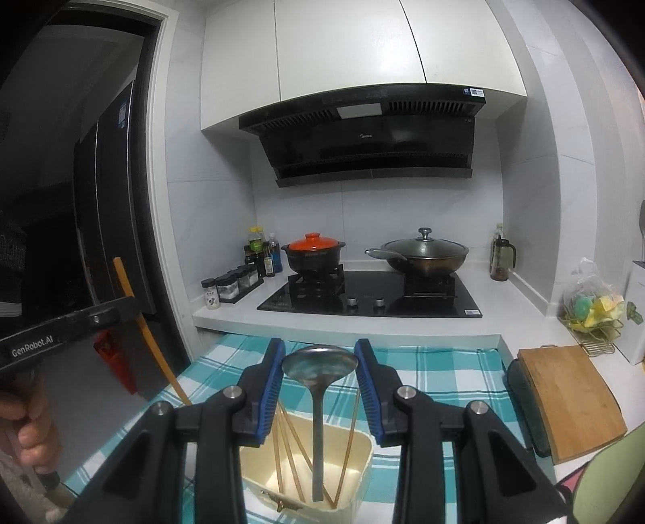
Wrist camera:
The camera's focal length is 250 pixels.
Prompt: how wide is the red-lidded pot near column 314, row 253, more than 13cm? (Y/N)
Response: Y

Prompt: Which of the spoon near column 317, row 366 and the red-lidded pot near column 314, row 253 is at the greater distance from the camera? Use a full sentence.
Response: Between the spoon near column 317, row 366 and the red-lidded pot near column 314, row 253, the more distant from the lens is the red-lidded pot.

